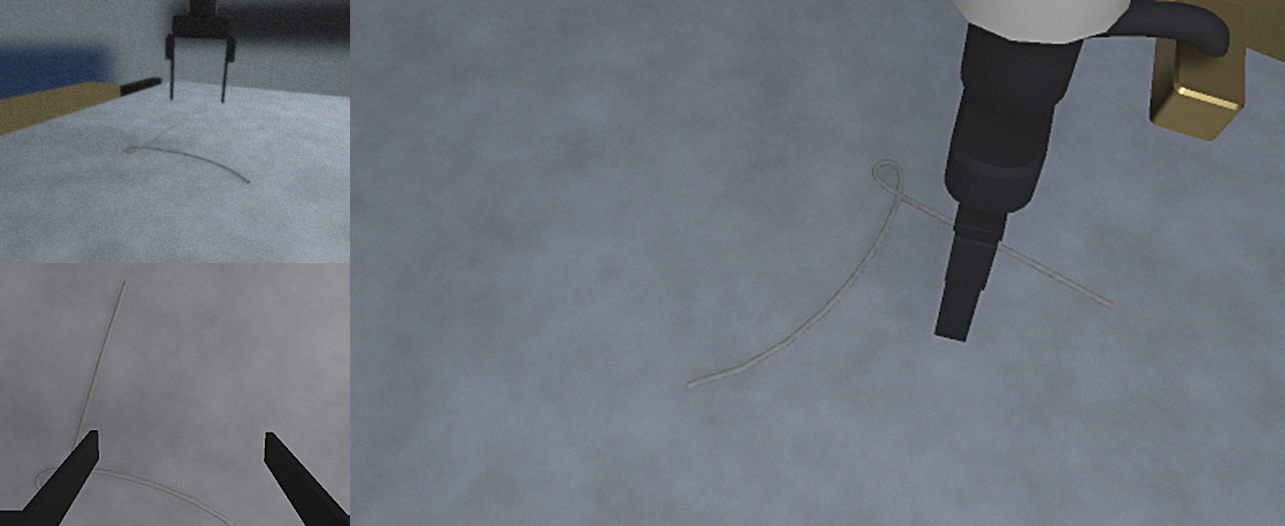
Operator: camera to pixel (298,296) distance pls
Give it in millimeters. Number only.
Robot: 239
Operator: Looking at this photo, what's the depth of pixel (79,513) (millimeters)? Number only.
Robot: 289
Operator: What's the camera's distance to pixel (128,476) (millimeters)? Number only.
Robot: 275
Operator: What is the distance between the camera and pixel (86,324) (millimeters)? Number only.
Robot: 249
